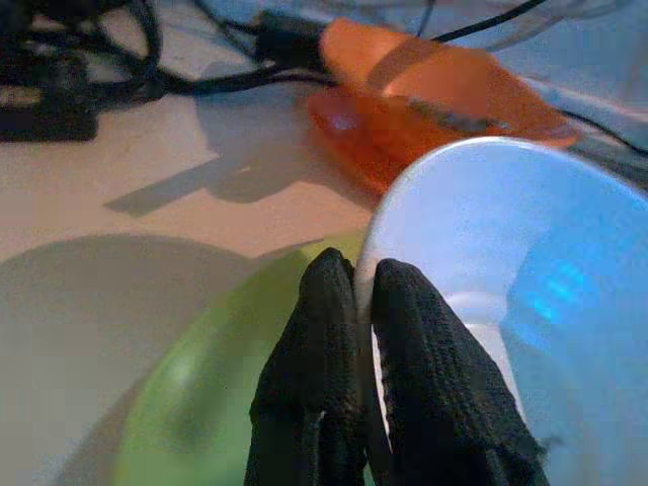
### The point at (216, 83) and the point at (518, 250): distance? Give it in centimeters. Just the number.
27.1

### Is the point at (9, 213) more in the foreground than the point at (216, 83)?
Yes

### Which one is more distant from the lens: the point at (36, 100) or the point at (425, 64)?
point at (425, 64)

